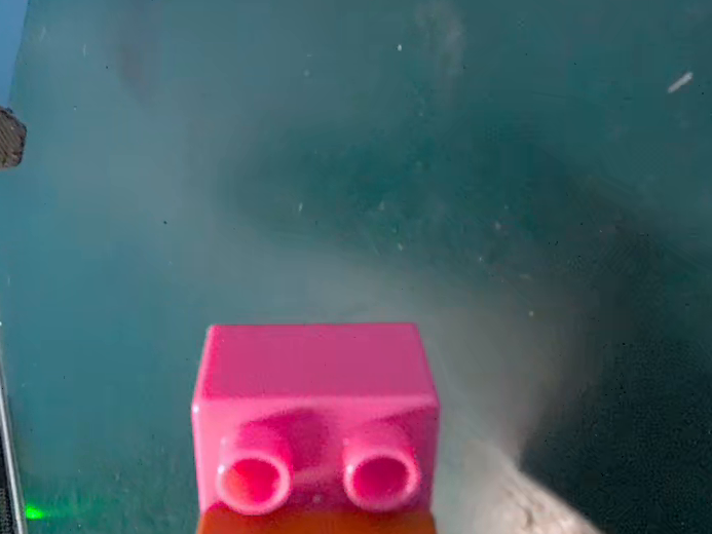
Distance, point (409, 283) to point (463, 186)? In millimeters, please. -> Approx. 21 millimeters
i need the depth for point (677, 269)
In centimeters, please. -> Approx. 10.1 centimeters
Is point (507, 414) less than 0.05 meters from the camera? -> No
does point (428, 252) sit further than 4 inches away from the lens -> Yes
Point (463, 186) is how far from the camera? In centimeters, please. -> Approx. 13.4 centimeters
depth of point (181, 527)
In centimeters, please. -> Approx. 20.4 centimeters
